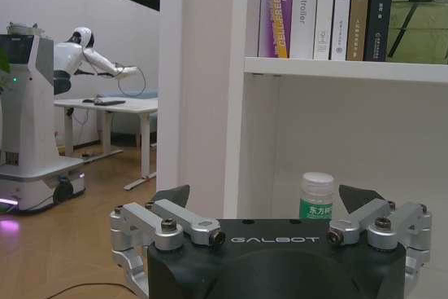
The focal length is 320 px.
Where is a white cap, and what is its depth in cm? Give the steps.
Position in the image: (316, 182)
Opposite edges: (302, 183), (333, 183)
Span in the image = 333 − 302 = 31 px
Real span ≈ 3.9 cm
Distance from the camera = focal length × real span ÷ span in the image = 320 × 3.9 ÷ 31 = 40.3 cm
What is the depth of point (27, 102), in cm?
218.3
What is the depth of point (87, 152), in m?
3.781
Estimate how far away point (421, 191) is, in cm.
55.6
